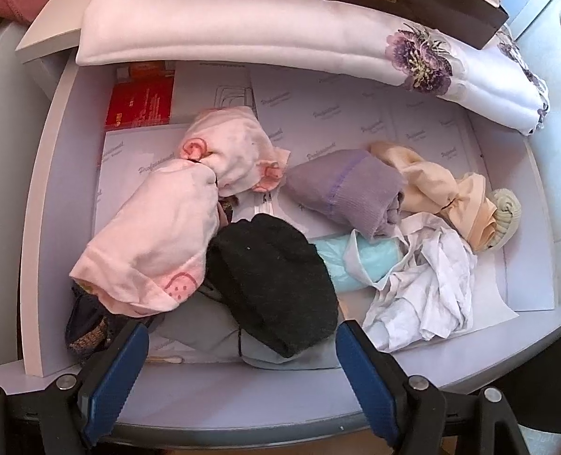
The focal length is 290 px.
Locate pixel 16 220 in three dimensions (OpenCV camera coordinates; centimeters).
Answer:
(-21.0, -0.8, 16.0)

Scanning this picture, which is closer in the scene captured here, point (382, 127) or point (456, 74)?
point (456, 74)

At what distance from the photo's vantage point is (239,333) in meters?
0.161

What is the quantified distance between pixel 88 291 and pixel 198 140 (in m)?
0.102

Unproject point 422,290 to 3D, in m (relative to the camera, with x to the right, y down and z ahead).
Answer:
(0.105, 0.044, 0.190)

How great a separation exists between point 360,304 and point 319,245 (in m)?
0.059

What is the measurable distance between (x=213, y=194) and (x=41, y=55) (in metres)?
0.166

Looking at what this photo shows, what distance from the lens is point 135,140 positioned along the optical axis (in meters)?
0.210

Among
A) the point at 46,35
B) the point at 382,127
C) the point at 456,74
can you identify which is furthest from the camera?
the point at 382,127

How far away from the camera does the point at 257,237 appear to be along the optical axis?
0.163 m

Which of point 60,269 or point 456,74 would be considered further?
point 456,74

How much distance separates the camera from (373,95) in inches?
11.17

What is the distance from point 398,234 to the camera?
210 millimetres

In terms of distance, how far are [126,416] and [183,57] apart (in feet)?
0.609

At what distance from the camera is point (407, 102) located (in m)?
0.293

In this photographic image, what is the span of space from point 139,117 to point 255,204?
12.9 centimetres

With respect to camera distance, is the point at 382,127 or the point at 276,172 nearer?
the point at 276,172

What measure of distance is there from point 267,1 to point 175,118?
0.130 metres

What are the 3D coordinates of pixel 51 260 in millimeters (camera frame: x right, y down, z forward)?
(-132, 19, 128)

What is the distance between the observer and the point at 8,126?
0.134 m

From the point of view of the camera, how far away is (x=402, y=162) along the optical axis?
0.218m

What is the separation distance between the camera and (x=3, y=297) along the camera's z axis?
14.9 centimetres

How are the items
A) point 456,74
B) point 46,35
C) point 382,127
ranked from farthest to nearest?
point 382,127 > point 456,74 > point 46,35
